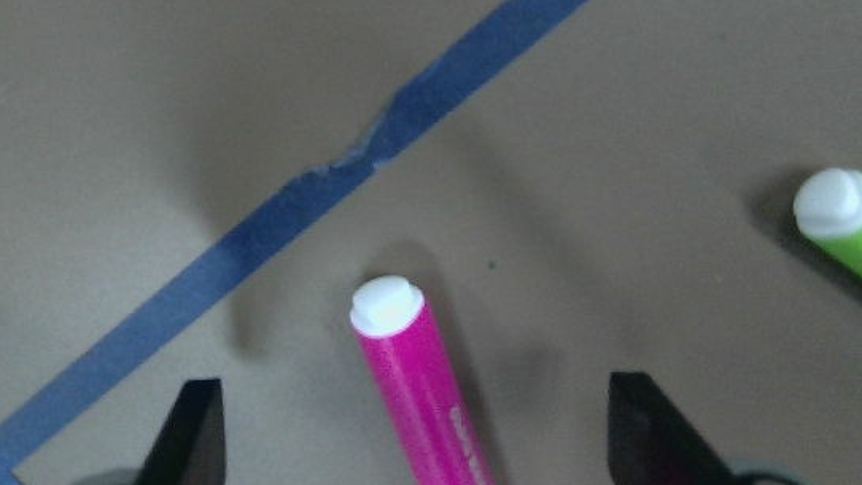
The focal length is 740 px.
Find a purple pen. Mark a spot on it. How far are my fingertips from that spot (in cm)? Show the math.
Where the fingertips would meet: at (412, 401), depth ≈ 16.0 cm
Purple pen: at (392, 317), depth ≈ 14.2 cm
Forward = object depth − fingertip depth = 14.2 − 16.0 = -1.8 cm
Right of the fingertips ≈ -0.5 cm
Down from the fingertips ≈ -2.3 cm
Straight-line distance = √(forward² + right² + down²) = √((-1.8)² + (-0.5)² + (-2.3)²) = 3.0 cm
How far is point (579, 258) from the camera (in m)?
0.15
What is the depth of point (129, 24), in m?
0.14
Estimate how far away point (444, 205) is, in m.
0.15
